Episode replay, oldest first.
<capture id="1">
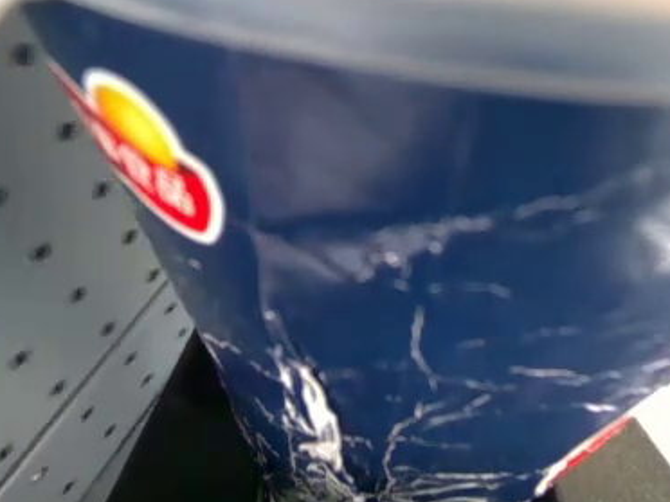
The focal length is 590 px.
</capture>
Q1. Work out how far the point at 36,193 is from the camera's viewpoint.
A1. 150 mm

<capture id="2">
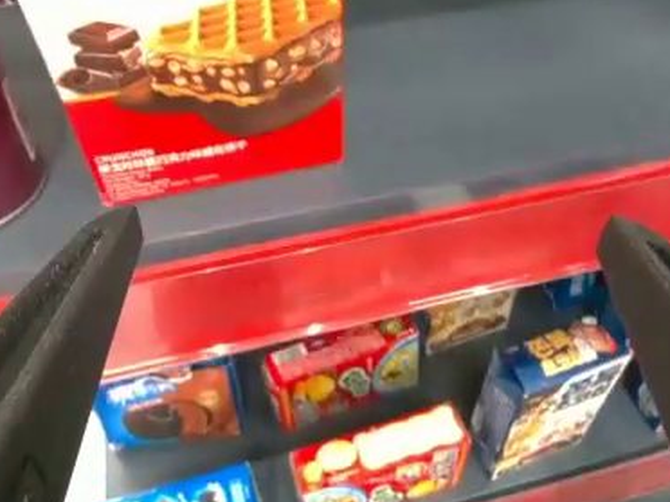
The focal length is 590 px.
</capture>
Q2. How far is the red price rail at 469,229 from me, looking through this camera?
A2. 234 mm

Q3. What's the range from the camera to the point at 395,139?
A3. 253 mm

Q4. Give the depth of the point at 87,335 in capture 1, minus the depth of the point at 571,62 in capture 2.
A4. -102 mm

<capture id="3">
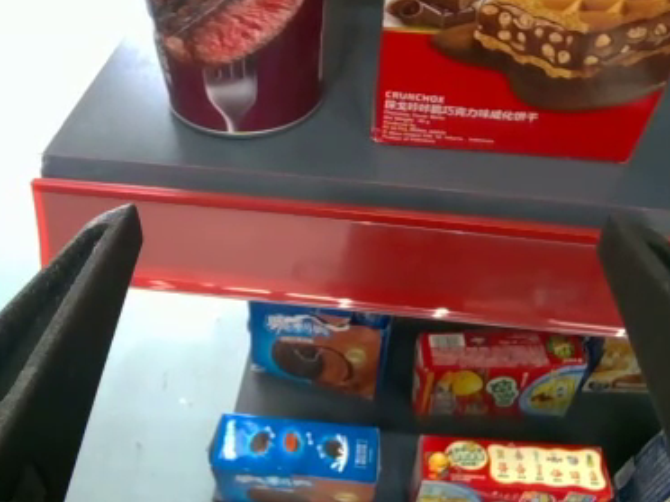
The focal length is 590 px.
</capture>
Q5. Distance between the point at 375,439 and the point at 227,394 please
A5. 670 mm

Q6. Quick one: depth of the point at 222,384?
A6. 1100 mm

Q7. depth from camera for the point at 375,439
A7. 475 mm

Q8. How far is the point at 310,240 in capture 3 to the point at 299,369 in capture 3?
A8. 390 mm

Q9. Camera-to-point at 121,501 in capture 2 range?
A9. 454 mm

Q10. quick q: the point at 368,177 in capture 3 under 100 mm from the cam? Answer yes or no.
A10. no

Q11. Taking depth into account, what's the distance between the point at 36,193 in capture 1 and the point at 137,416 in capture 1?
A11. 127 mm

